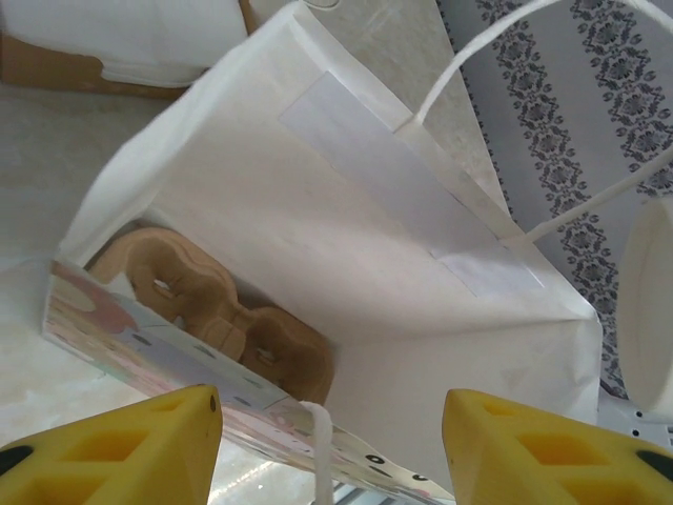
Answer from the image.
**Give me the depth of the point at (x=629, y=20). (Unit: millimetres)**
~605 millimetres.

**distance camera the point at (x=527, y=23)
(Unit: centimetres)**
~71.0 centimetres.

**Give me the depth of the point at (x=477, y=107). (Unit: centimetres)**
~80.5 centimetres.

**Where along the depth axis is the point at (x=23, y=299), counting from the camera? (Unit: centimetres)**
~29.1 centimetres.

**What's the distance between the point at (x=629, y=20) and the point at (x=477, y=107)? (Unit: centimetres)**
~25.8 centimetres.

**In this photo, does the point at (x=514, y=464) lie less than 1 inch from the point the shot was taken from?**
No.

